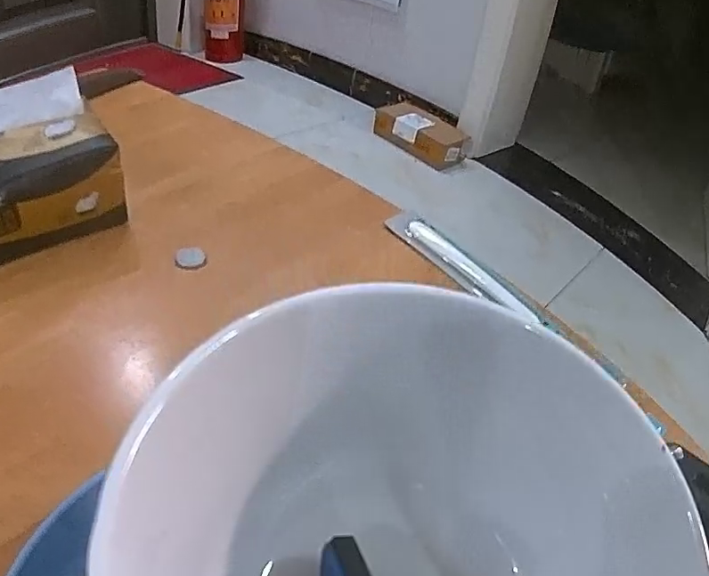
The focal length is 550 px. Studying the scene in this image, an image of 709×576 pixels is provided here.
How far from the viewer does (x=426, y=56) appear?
153.7 centimetres

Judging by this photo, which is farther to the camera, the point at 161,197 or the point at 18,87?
the point at 161,197

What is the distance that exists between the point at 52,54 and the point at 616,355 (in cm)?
204.9

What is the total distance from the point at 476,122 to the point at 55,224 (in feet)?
4.661

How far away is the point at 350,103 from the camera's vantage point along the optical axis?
174.9cm

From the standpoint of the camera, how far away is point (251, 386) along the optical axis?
9.8 centimetres

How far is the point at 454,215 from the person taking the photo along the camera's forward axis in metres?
1.345

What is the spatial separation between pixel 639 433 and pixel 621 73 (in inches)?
127.90

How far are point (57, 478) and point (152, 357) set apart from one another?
0.081m

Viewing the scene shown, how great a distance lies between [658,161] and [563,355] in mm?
2457

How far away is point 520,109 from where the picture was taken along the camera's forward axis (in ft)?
5.363

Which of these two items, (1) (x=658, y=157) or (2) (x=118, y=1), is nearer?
(2) (x=118, y=1)

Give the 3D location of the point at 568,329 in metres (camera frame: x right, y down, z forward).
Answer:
(0.146, 0.021, 0.349)

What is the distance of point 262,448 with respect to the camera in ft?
0.342

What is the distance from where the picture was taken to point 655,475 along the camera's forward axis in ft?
0.321

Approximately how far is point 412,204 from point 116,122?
3.157 ft

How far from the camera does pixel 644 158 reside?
2064 mm

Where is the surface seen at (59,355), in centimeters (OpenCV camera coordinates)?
(-15.1, 3.1, 25.1)

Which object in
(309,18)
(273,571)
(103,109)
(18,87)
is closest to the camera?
(273,571)

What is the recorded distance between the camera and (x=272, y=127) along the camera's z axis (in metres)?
1.522

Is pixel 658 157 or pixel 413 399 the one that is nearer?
pixel 413 399

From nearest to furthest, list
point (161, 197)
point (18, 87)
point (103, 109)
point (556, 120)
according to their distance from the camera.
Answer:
point (18, 87)
point (161, 197)
point (103, 109)
point (556, 120)

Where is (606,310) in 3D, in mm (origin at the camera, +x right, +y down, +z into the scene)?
(610, 22, 1220)
